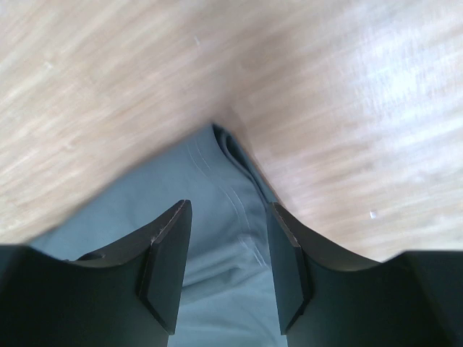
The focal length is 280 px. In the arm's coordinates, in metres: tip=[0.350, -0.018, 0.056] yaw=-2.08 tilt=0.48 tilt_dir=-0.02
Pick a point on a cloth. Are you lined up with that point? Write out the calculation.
Cloth: pixel (227, 301)
Where the gripper would land: (242, 175)
Gap right in the image: about -0.011 m
Gap up in the image: about -0.125 m
Image right, in the arm's axes = (cos(yaw), sin(yaw)) = (cos(-2.08), sin(-2.08)) = (-0.487, -0.873)
Image up, in the arm's axes = (-sin(yaw), cos(yaw)) = (0.873, -0.487)
Move = gap right * image right + gap up * image up = -0.011 * (-0.487, -0.873) + (-0.125) * (0.873, -0.487) = (-0.104, 0.070) m
Target = tip + move = (0.350, -0.018) + (-0.104, 0.070) = (0.246, 0.052) m
Length of the move = sqrt((-0.104)^2 + 0.070^2) = 0.125 m
Lined up (within 0.02 m)? 0.125 >= 0.02, so no
